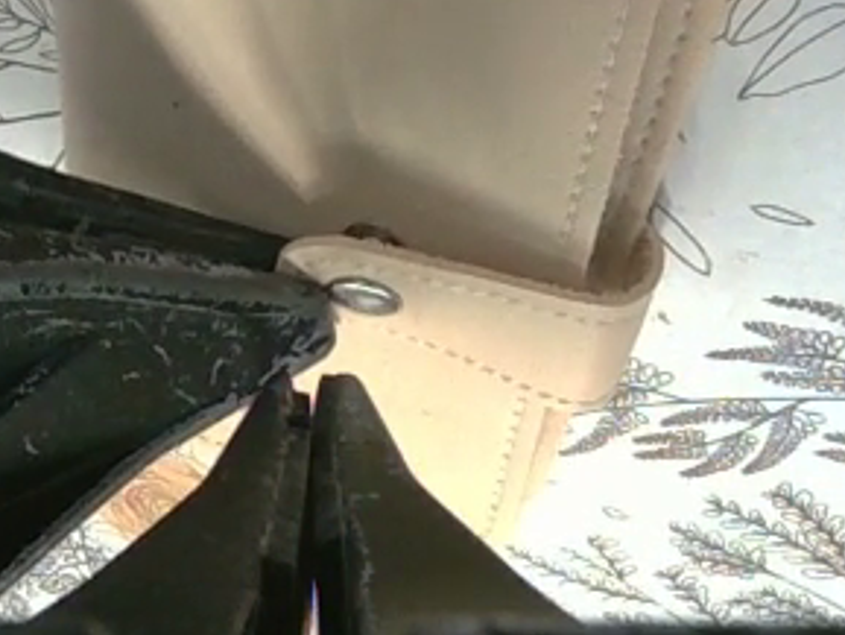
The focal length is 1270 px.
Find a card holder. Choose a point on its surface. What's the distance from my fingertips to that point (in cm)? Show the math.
Where the fingertips would meet: pixel (315, 402), depth ≈ 14.9 cm
Card holder: pixel (384, 27), depth ≈ 14.0 cm
Ahead = object depth - fingertip depth = 14.0 - 14.9 = -0.9 cm
Right of the fingertips ≈ 0.8 cm
Down from the fingertips ≈ -4.2 cm
Straight-line distance = sqrt(ahead^2 + right^2 + down^2) = sqrt((-0.9)^2 + 0.8^2 + (-4.2)^2) = 4.4 cm
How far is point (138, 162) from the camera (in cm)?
16.6
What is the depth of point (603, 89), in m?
0.14
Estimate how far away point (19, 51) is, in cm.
18.8
